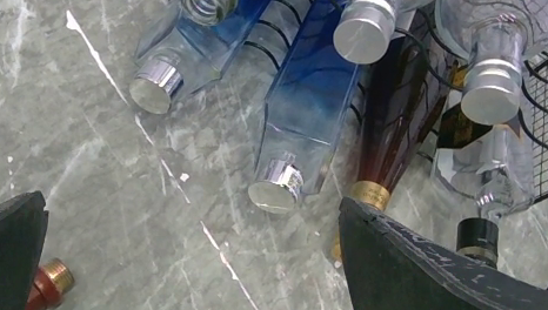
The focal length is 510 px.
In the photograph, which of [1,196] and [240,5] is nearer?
[1,196]

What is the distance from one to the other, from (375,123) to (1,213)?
0.368 m

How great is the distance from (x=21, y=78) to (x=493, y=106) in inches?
13.04

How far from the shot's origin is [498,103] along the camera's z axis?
0.335 m

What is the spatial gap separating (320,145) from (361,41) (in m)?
0.079

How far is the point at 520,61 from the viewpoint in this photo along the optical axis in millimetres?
357

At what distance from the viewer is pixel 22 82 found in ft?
1.199

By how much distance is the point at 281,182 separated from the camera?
0.338 metres

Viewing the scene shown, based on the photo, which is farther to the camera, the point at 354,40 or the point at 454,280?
the point at 354,40

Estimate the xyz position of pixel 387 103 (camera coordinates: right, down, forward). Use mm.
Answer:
(97, -45, 456)

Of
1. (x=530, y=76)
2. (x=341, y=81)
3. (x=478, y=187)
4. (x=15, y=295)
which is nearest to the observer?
(x=15, y=295)

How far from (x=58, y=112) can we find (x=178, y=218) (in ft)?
0.400

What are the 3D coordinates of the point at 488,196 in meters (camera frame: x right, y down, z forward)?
(0.172, 0.034, 0.434)

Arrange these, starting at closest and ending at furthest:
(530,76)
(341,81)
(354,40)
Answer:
(354,40) → (341,81) → (530,76)

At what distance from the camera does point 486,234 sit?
0.411m

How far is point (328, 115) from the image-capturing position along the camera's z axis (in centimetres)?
37.7

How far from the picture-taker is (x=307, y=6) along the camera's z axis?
0.459 metres

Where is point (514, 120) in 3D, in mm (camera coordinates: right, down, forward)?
(202, -30, 457)

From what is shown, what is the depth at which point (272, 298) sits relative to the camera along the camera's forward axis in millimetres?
381

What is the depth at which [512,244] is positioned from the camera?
52.2 cm

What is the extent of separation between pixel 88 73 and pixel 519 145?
0.357 metres

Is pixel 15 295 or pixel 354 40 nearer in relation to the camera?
pixel 15 295

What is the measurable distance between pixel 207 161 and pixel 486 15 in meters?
0.231
